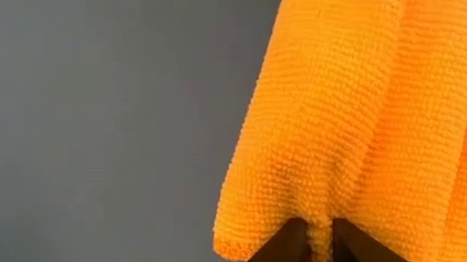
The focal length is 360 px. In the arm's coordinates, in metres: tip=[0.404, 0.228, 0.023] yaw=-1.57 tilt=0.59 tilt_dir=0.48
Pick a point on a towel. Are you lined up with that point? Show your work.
Towel: pixel (315, 208)
Where the gripper would land: (326, 235)
Gap right in the picture ≈ 0.001 m
Gap up in the picture ≈ 0.008 m
Picture right, in the arm's axes = (cos(yaw), sin(yaw)) = (cos(-1.57), sin(-1.57)) = (0.001, -1.000)
Picture up, in the arm's axes = (-sin(yaw), cos(yaw)) = (1.000, 0.001)
Move = gap right × picture right + gap up × picture up = 0.001 × (0.001, -1.000) + 0.008 × (1.000, 0.001) = (0.008, -0.001) m
Goal = tip + move = (0.404, 0.228) + (0.008, -0.001) = (0.412, 0.227) m
Distance to move = √(0.008² + (-0.001)²) = 0.008 m
Lined up (within 0.02 m)? 0.008 < 0.02, so yes
